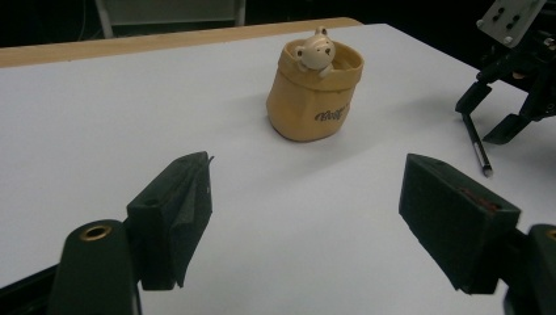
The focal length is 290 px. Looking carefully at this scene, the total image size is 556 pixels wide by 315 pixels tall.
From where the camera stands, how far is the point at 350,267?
7.81 inches

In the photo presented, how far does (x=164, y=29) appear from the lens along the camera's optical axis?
1607 millimetres

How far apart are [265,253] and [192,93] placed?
0.679ft

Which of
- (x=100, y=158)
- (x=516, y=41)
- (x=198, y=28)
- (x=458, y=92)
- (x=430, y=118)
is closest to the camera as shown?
(x=100, y=158)

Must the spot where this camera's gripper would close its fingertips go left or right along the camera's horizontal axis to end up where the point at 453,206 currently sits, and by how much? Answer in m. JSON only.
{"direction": "right", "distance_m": 0.036}

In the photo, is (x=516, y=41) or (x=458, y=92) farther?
(x=458, y=92)

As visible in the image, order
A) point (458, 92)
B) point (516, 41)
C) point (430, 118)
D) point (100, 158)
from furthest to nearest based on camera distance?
point (458, 92) → point (430, 118) → point (516, 41) → point (100, 158)

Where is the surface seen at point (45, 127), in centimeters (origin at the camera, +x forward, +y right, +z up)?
(25.0, -20.6, 2.7)

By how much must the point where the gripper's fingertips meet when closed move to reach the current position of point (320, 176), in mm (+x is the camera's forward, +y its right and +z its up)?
(144, 29, -9)

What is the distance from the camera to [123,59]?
0.352 meters

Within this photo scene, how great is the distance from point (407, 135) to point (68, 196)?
1.076ft

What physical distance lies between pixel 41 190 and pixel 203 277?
0.450ft

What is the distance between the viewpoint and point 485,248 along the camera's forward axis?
0.218ft

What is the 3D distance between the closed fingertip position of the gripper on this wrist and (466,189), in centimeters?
5.6

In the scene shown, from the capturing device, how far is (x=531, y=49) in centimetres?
28.0

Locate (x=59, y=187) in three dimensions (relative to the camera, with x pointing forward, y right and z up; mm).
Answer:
(209, -162, -21)

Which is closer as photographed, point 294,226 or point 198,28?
point 294,226

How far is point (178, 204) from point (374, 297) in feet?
0.541

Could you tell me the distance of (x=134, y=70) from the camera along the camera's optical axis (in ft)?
1.111

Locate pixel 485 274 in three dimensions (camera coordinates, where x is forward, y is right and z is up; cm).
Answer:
(6.9, 5.1, -2.9)

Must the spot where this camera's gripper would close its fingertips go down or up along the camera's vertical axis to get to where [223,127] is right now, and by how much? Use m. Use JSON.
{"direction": "up", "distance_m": 0.038}

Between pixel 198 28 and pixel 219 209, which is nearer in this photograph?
pixel 219 209

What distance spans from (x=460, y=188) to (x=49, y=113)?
12.83 inches

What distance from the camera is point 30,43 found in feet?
4.124

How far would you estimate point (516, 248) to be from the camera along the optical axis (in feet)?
0.211

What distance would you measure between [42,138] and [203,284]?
0.192 meters

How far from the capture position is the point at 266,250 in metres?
0.198
